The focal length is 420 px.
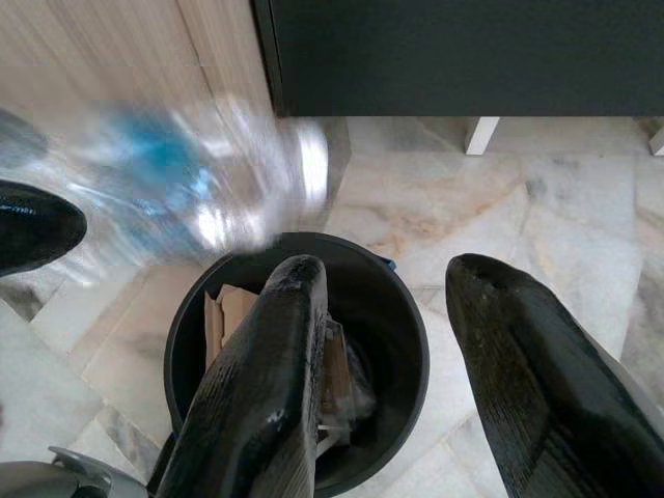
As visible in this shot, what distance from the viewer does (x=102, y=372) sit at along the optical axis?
2.381 ft

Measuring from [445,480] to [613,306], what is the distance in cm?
41.2

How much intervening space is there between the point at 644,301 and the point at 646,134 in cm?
36.6

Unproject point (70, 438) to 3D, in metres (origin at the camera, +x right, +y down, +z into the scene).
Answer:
(-0.425, 0.318, 0.686)

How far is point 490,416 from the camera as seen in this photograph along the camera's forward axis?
0.252 feet

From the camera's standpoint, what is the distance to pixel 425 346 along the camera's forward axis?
1.417 feet

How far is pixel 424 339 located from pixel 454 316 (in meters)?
0.355

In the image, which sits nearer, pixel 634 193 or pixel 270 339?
pixel 270 339

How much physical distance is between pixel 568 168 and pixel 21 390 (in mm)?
1100

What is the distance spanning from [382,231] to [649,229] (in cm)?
49.5

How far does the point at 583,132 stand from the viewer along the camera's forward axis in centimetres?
86.4

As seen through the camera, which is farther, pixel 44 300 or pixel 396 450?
pixel 44 300

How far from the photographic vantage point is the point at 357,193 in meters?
0.853

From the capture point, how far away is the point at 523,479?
6.6 centimetres

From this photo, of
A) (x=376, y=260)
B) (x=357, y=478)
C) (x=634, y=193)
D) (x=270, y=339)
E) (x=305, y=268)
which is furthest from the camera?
(x=634, y=193)

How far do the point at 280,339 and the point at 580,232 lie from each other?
863mm

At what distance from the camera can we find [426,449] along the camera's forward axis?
645 millimetres

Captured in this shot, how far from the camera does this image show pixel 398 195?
83.9 cm

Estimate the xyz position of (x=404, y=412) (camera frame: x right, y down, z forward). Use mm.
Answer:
(75, 172, 429)

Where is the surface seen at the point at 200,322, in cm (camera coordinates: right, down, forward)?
(-15.2, 9.1, 49.1)

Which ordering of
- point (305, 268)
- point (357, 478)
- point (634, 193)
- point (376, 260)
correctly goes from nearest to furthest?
1. point (305, 268)
2. point (357, 478)
3. point (376, 260)
4. point (634, 193)

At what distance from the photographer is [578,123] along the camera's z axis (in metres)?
0.870

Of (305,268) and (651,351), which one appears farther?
(651,351)
